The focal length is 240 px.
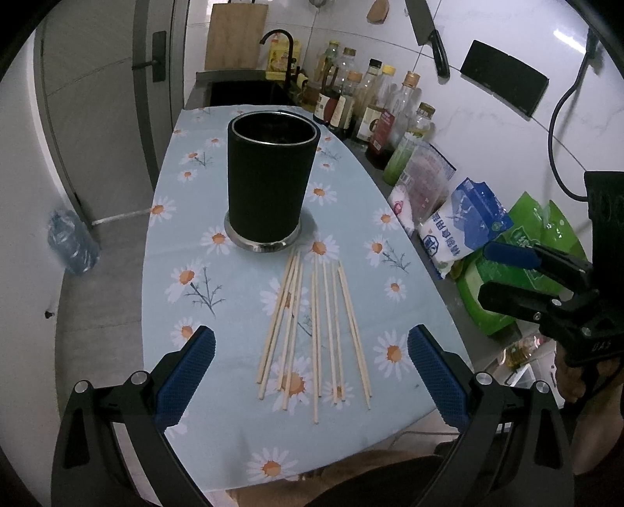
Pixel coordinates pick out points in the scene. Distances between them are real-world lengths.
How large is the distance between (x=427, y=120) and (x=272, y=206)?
1.216 ft

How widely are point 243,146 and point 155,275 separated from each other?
20.5 cm

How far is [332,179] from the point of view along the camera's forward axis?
0.472m

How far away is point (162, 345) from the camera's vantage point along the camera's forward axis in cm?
22.9

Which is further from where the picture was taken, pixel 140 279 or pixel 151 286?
pixel 140 279

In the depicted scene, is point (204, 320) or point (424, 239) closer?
point (204, 320)

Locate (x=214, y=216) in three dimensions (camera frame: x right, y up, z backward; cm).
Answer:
(-15.7, 7.1, -35.6)

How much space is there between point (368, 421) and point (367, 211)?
348 millimetres

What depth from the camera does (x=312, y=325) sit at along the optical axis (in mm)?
289

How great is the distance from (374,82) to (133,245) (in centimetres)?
156.7

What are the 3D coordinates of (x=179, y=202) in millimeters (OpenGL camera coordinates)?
(-227, 99, -356)

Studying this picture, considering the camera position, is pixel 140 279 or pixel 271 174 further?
pixel 140 279

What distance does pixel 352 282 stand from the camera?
338 mm

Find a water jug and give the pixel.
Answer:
(72, 242)

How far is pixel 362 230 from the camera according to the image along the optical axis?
1.328 feet

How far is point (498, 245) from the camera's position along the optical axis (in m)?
0.196

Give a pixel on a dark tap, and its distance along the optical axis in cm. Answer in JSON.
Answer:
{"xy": [290, 54], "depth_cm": 78.0}

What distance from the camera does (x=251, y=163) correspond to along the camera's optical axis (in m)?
0.233

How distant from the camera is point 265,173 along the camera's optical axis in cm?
24.2
